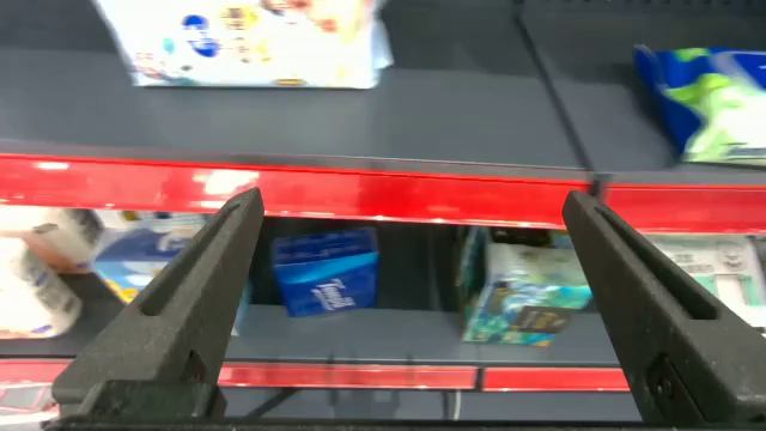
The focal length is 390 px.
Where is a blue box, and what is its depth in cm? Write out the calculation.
Location: (326, 269)
Edge pixels: (277, 279), (378, 265)
Apparent span = sqrt((378 - 277)**2 + (279 - 265)**2) = 102 px
Real span ~ 14.4 cm
Depth = focal length * real span / apparent span = 390 * 14.4 / 102 = 55.1 cm
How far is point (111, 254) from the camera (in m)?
0.485
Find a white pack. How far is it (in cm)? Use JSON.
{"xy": [245, 43], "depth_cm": 30.8}
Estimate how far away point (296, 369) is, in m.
0.599
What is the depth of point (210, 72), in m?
0.325
